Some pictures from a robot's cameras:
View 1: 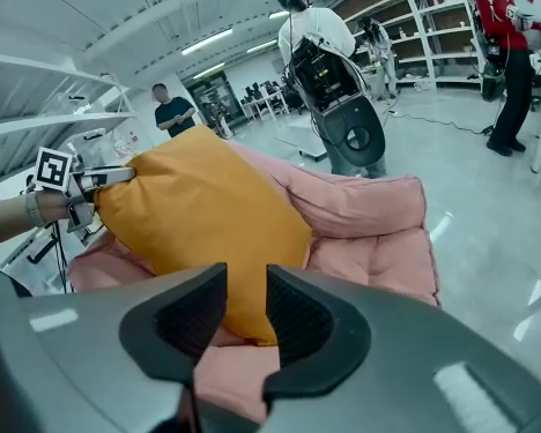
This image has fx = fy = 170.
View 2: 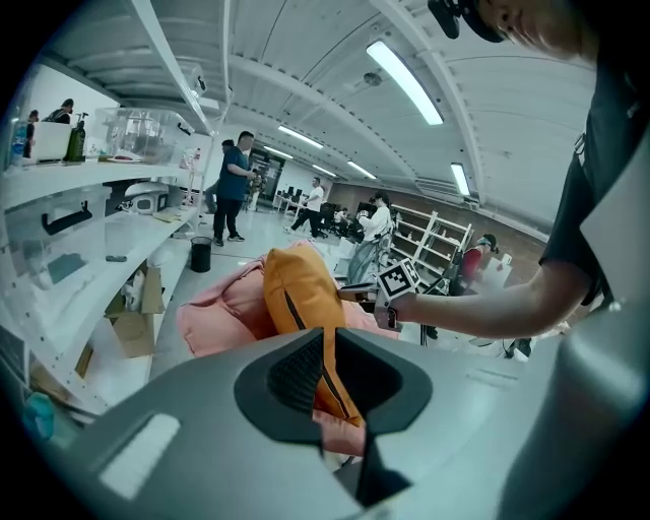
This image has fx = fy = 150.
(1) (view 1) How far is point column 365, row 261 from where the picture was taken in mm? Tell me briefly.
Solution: 503 millimetres.
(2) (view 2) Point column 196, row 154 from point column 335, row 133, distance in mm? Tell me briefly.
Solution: Just about 3248 millimetres.
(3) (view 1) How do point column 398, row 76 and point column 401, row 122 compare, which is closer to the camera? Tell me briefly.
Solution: Point column 401, row 122, it seems.
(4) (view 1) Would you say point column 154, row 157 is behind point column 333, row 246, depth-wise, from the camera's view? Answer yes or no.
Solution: No
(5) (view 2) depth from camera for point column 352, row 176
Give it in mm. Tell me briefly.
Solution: 5228 millimetres or so.
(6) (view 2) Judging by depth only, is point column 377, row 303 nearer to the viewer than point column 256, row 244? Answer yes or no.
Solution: Yes
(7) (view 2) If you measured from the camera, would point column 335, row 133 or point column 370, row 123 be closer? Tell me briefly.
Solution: Point column 370, row 123, it seems.
